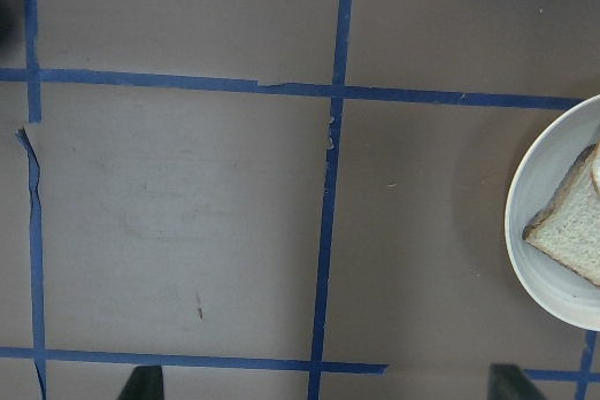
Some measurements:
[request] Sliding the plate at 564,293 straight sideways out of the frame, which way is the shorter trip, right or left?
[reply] Right.
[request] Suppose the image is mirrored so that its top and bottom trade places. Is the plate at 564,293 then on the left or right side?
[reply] Right.
